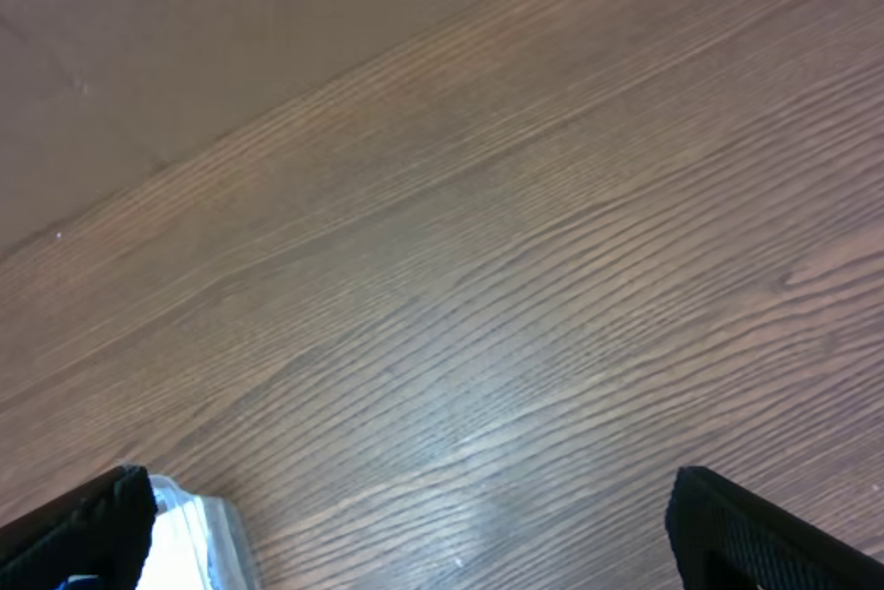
| remaining TCP advance to the tub at x=198, y=534 | 7.6 inches |
| left or right from the gripper to the tub at x=198, y=534 | left |
